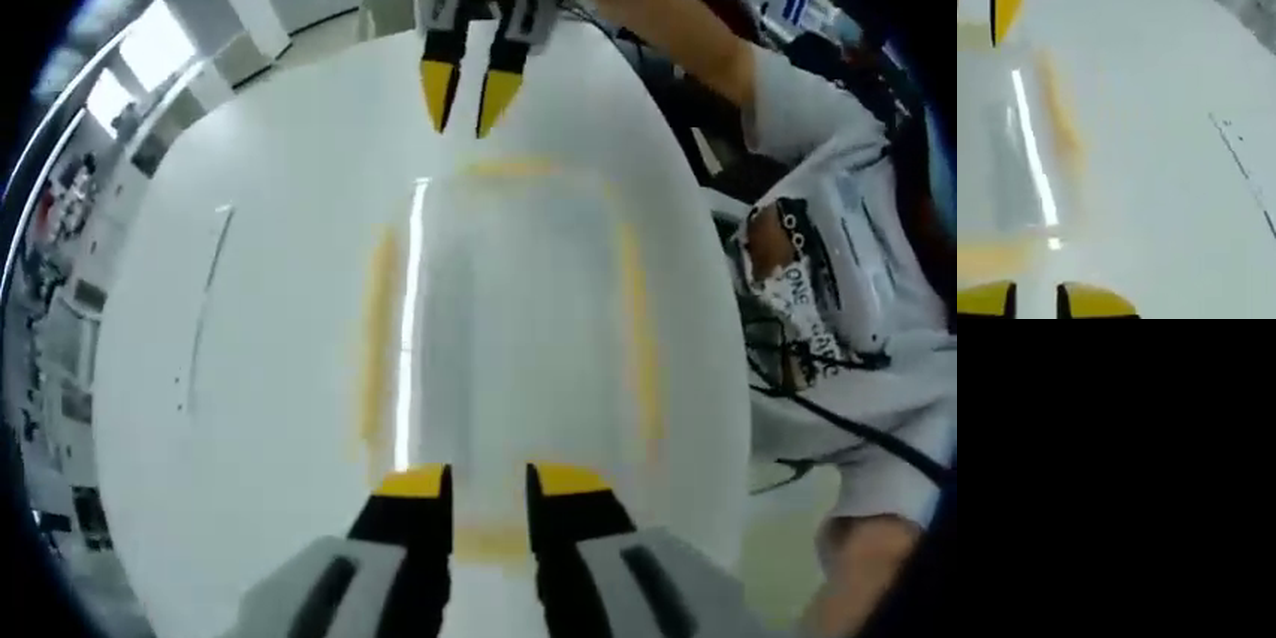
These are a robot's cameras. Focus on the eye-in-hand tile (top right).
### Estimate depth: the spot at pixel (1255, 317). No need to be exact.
27 cm

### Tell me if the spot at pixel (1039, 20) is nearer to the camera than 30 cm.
no

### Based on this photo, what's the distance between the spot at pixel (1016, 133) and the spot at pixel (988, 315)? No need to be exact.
22 cm

